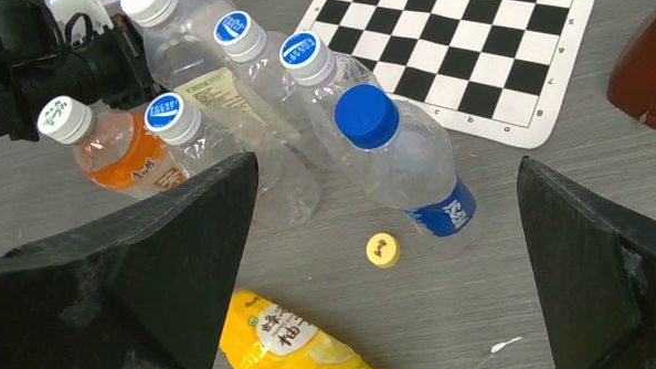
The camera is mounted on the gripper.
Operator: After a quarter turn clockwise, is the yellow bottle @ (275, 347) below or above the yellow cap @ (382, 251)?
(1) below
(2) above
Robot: 2
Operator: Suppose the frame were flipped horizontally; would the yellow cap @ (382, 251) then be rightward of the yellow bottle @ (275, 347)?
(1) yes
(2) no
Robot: 2
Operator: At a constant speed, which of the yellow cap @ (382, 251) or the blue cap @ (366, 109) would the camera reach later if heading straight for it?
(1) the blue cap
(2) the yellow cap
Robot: 2
